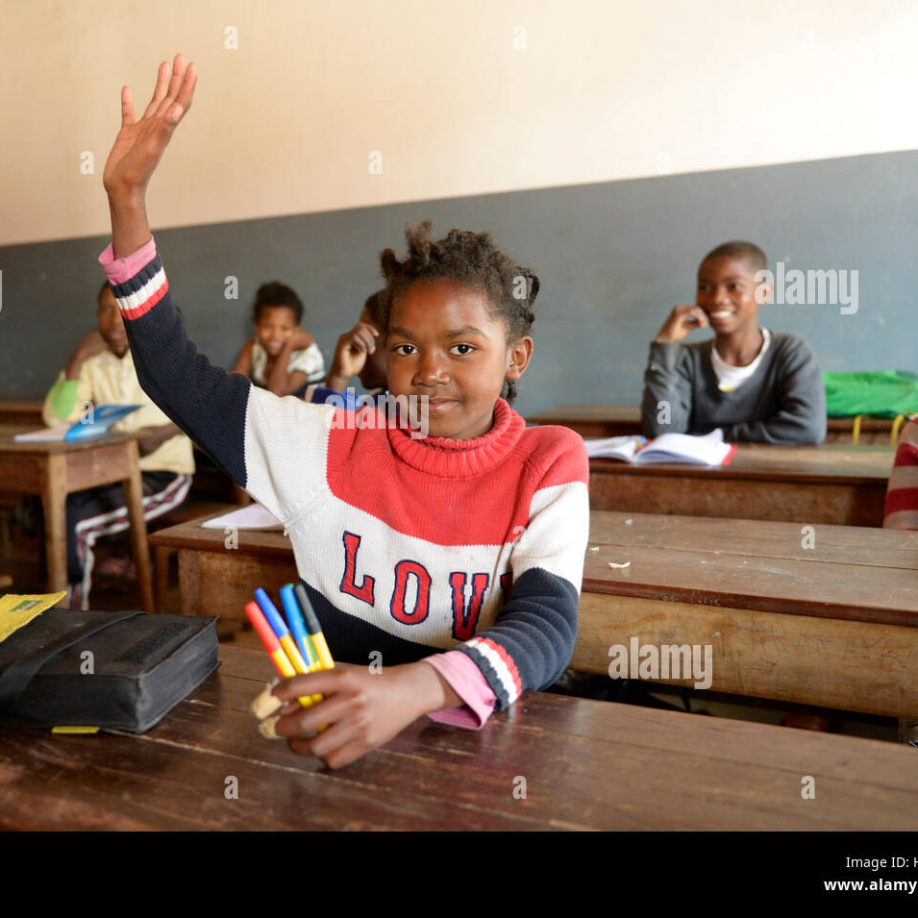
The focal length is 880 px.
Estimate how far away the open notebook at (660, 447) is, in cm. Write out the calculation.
Endpoints: (589, 457), (735, 446)
Physical span ≈ 37.8 cm
Apparent span = √((735 - 589)² + (457 - 446)²) = 146 px
Distance = focal length × physical span / apparent span = 880 × 37.8 / 146 = 227.8 cm
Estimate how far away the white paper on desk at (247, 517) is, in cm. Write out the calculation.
Endpoints: (200, 525), (283, 525)
Physical span ≈ 17.3 cm
Apparent span = 283 - 200 = 83 px
Distance = focal length × physical span / apparent span = 880 × 17.3 / 83 = 183.4 cm
